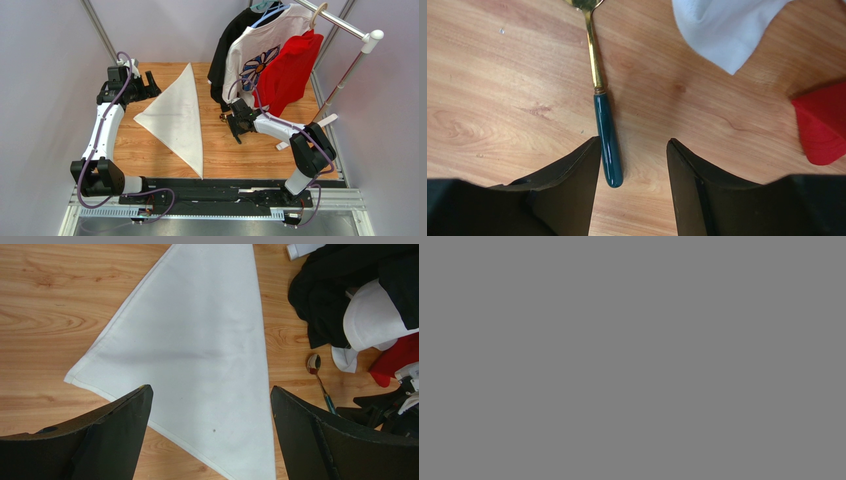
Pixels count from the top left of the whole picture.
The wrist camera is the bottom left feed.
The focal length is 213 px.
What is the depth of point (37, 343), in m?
0.300
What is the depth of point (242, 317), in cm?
40.6
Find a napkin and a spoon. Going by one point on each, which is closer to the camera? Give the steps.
Napkin: pixel (197, 342), depth: about 37.7 cm
Spoon: pixel (319, 381), depth: about 47.4 cm
Compare the depths: 37.7 < 47.4
Closer: napkin
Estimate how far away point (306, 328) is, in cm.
46.0
